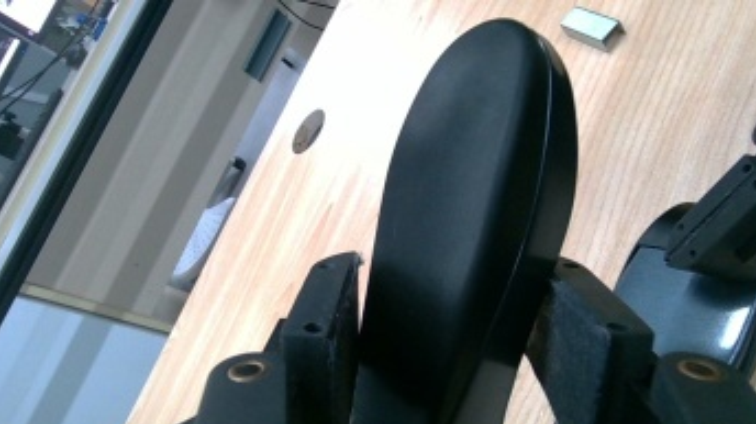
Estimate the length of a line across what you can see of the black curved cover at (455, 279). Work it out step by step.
True size ≈ 2.9 cm
Opposite edges: (375, 261), (540, 298)
Apparent size = √((540 - 375)² + (298 - 261)²) = 169 px
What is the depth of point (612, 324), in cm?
7.1
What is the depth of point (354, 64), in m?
0.451
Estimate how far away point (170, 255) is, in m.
1.440
